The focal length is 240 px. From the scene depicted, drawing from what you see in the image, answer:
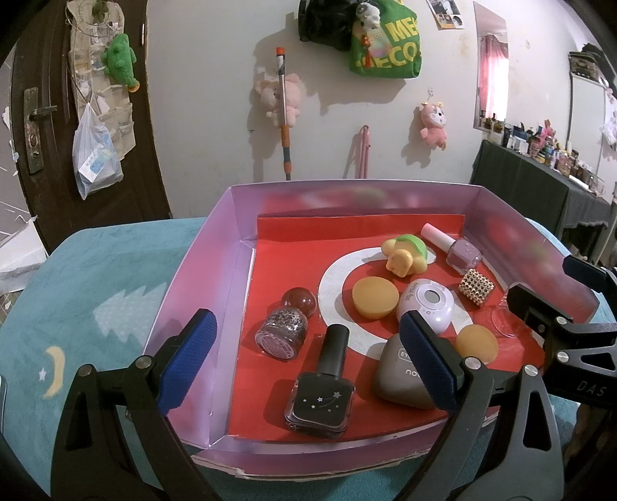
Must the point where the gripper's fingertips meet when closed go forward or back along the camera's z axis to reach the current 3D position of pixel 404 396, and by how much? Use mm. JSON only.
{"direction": "back", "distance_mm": 22}

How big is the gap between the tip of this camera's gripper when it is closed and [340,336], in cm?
3.8

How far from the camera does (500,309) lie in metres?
0.166

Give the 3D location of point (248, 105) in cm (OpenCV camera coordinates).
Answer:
(-26.9, -65.0, 93.6)

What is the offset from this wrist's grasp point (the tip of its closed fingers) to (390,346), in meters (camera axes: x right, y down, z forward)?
(0.054, 0.030, 0.006)

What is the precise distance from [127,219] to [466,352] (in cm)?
112.6

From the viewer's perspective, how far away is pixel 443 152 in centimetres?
110.1

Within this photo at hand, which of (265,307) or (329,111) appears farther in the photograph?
(329,111)

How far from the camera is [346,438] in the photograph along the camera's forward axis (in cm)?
10.2

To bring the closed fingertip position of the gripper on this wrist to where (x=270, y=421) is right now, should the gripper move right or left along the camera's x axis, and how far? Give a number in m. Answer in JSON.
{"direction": "left", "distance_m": 0.021}

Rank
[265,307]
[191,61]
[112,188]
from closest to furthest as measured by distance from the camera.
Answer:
1. [265,307]
2. [112,188]
3. [191,61]

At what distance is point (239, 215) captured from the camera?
24.6 cm

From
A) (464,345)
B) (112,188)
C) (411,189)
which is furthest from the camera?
(112,188)

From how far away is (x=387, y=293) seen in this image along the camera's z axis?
17.7 centimetres

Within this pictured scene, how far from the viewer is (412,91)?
2.990ft

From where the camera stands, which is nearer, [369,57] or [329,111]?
[369,57]

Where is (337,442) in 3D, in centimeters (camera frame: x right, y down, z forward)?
(1.8, 11.1, 10.0)

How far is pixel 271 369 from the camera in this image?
14.4 centimetres

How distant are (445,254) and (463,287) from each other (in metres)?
0.063

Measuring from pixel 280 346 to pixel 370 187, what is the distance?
0.180 metres

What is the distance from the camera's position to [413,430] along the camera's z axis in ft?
0.328

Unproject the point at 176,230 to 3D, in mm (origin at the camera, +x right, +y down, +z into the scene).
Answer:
(-182, -22, 296)

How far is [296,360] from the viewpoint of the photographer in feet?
0.493

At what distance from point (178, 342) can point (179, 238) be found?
237 mm

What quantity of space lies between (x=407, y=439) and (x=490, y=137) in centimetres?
158.3

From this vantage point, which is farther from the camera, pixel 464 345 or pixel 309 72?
pixel 309 72

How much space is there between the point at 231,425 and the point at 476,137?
159.7 centimetres
